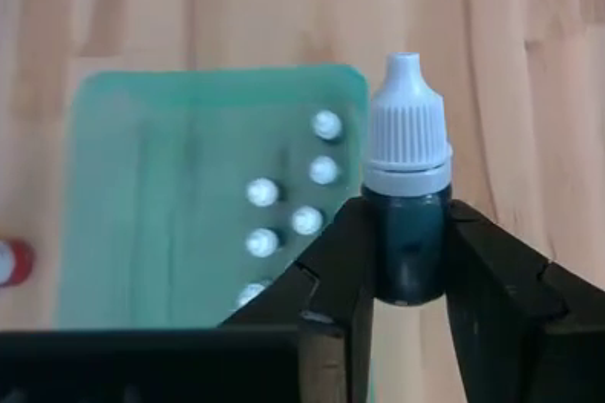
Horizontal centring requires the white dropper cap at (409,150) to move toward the left.
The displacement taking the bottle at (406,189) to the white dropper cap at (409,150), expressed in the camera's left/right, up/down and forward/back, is 0.1 centimetres to the right, 0.7 centimetres up and 0.0 centimetres back.
